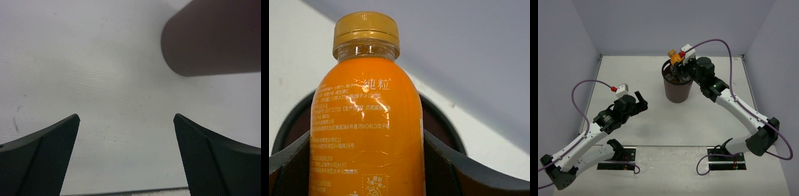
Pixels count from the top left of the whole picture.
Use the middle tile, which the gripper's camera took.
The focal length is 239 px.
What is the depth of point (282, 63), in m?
0.567
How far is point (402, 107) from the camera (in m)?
0.111
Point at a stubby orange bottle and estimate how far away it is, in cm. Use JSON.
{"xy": [367, 145], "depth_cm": 10.1}
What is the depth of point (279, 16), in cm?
64.7
